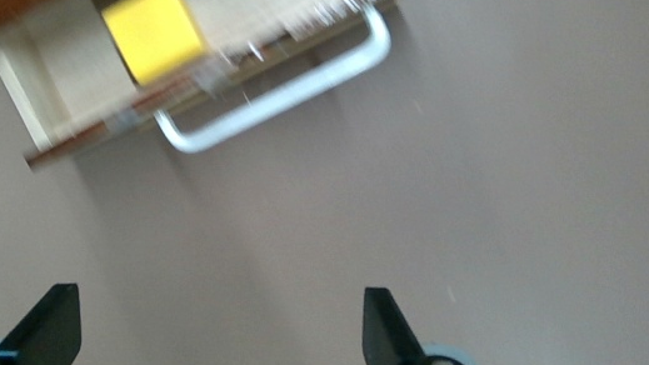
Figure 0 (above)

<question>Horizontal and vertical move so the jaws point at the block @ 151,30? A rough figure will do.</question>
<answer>6 centimeters to the left / 10 centimeters up</answer>
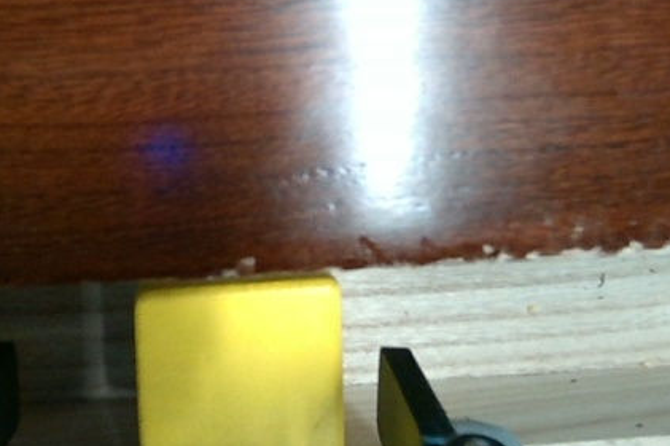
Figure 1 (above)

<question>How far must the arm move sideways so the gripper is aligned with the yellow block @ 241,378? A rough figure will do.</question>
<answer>1 centimeter to the right</answer>
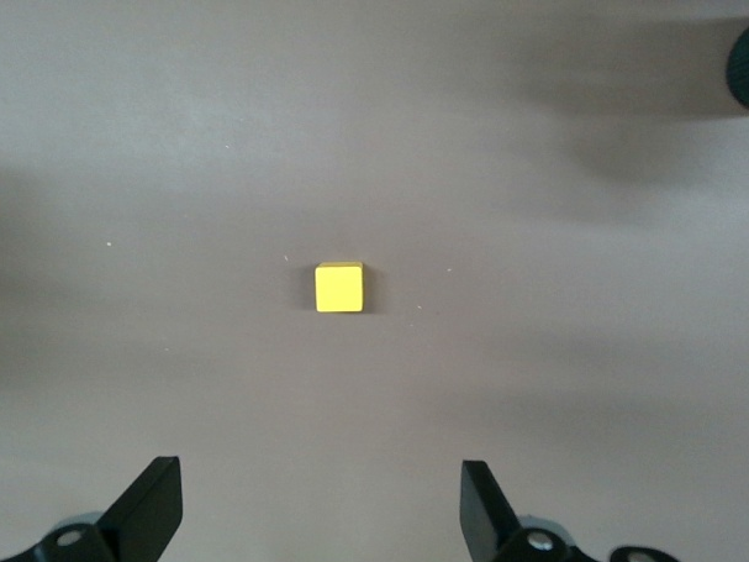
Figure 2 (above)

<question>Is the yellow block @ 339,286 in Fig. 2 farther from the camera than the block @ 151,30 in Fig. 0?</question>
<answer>yep</answer>
